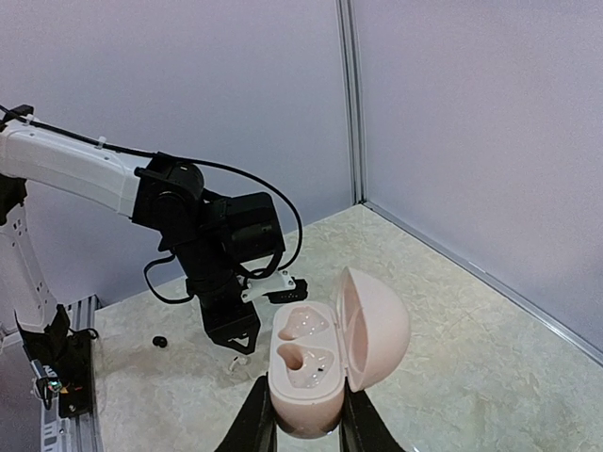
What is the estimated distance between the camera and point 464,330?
45.4 centimetres

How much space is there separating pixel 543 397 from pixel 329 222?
1.932 ft

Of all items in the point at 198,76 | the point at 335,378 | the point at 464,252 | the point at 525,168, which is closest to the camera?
the point at 335,378

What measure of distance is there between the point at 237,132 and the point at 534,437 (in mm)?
748

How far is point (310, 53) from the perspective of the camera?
0.65 m

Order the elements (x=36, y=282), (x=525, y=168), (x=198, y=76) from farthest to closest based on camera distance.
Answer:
(x=198, y=76) → (x=525, y=168) → (x=36, y=282)

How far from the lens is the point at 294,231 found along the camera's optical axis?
76.7cm

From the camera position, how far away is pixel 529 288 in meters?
0.48

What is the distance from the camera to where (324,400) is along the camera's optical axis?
7.1 centimetres

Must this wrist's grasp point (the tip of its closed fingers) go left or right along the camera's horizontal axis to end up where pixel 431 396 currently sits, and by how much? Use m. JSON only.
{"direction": "right", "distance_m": 0.174}

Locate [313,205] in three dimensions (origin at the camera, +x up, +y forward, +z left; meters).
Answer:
(0.051, 0.834, -0.027)

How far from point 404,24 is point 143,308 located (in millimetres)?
772

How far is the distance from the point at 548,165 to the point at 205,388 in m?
0.62

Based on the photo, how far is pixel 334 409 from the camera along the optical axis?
0.07 m

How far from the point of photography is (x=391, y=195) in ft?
2.53

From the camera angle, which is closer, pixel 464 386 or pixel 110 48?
pixel 464 386

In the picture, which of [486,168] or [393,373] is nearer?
[393,373]

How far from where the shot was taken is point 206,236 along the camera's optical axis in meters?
0.33

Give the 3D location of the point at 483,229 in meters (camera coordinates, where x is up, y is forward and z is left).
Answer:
(-0.008, 0.548, -0.345)

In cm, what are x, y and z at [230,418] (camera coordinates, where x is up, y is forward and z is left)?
(-26.8, 38.3, 10.0)

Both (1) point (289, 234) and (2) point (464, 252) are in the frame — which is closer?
(2) point (464, 252)

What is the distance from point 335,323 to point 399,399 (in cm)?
37.5

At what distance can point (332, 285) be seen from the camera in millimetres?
593

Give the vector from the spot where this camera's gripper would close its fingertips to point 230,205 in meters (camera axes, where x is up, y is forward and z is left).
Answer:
(0.074, 0.249, 0.080)

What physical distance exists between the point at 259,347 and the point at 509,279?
0.47 meters

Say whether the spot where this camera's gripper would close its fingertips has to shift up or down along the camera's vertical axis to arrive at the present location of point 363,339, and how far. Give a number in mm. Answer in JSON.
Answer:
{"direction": "up", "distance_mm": 24}

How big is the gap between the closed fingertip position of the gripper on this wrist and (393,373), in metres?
0.38
